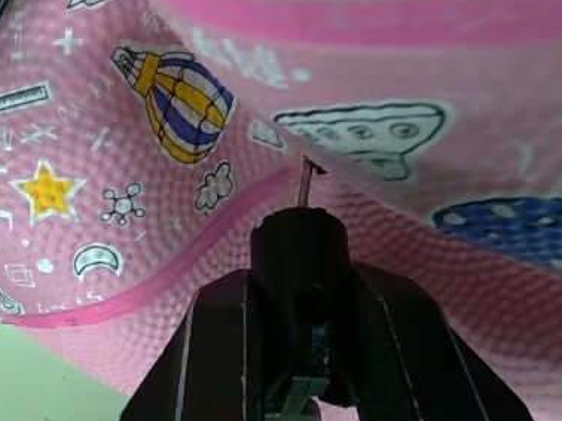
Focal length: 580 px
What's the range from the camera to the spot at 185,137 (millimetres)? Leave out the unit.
110
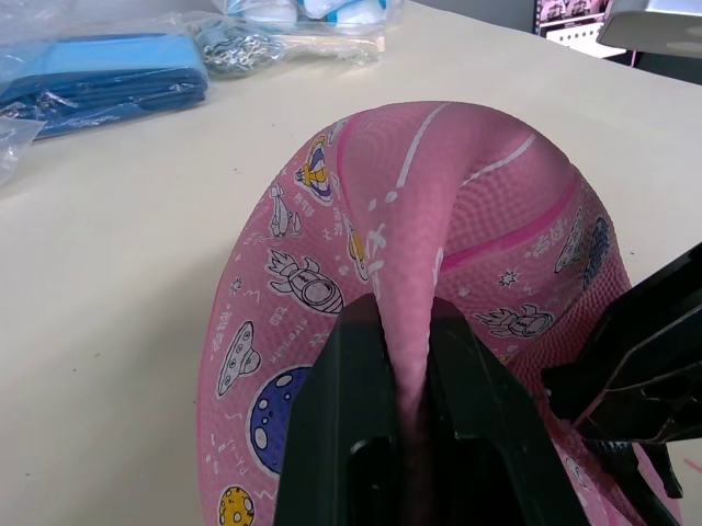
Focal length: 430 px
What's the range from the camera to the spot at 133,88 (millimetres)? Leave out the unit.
390
